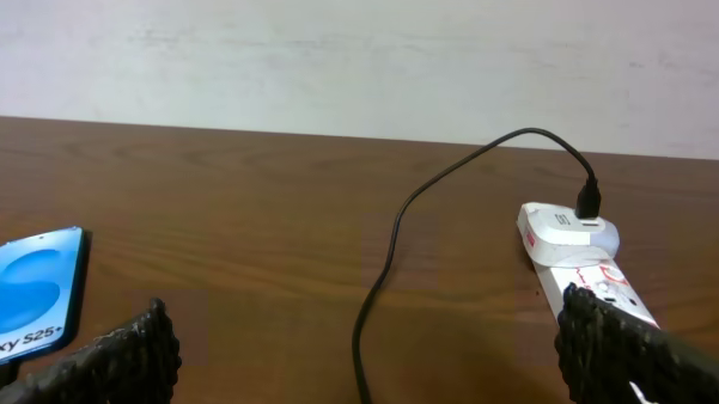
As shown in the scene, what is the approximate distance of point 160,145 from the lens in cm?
59.3

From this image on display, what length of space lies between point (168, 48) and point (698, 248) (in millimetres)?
719

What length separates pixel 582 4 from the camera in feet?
1.62

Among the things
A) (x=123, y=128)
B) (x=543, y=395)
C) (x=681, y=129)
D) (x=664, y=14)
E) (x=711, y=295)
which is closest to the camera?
(x=543, y=395)

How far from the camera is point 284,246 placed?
0.39 m

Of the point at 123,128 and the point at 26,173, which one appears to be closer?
the point at 26,173

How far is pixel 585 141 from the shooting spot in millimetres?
581

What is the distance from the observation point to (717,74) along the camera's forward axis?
515 millimetres

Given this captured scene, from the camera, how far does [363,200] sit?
0.46m

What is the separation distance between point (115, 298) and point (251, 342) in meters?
0.13

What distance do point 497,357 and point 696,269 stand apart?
0.770ft

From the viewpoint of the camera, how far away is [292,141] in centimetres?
60.5

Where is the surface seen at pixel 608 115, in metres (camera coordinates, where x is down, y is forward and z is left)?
(-0.126, 0.558, -0.361)

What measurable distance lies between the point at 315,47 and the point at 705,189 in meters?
0.55

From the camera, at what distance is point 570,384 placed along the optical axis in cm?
8.7

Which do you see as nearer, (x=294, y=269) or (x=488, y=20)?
(x=294, y=269)

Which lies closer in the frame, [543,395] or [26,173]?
[543,395]

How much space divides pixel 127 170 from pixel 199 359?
1.149 feet

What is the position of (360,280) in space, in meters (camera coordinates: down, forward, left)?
(0.069, 0.346, -0.001)

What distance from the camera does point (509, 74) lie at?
1.791 ft

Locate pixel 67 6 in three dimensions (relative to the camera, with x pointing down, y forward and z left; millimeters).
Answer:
(-295, 573, 440)

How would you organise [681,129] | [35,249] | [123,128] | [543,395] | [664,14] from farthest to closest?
1. [123,128]
2. [681,129]
3. [664,14]
4. [35,249]
5. [543,395]

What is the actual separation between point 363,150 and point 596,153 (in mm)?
350
